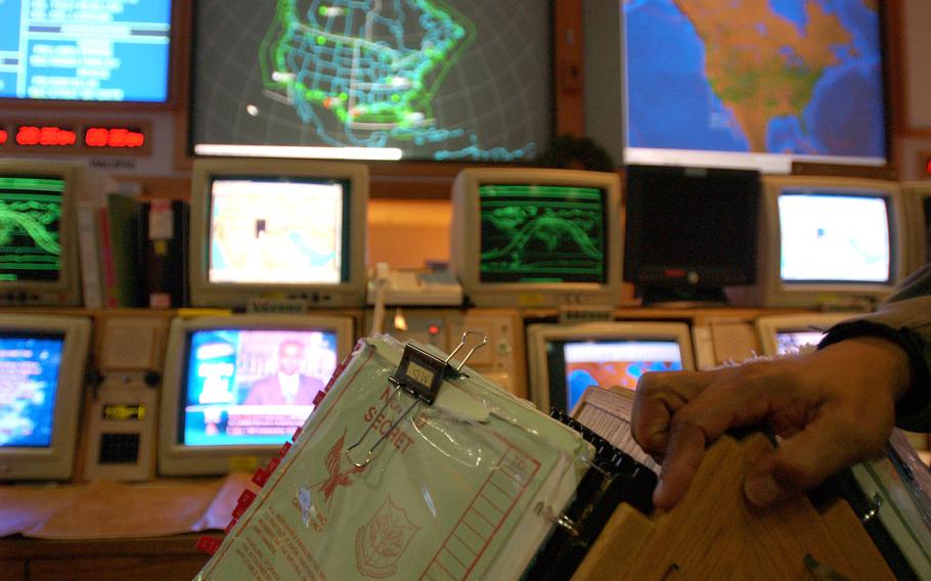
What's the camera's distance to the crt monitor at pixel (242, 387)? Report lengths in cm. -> 148.2 cm
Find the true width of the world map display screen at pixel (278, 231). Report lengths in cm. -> 28.1 cm
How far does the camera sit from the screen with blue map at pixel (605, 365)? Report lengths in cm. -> 157.8 cm
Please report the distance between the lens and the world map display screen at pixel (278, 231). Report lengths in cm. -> 160.2 cm
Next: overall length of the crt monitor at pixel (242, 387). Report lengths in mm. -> 436 mm
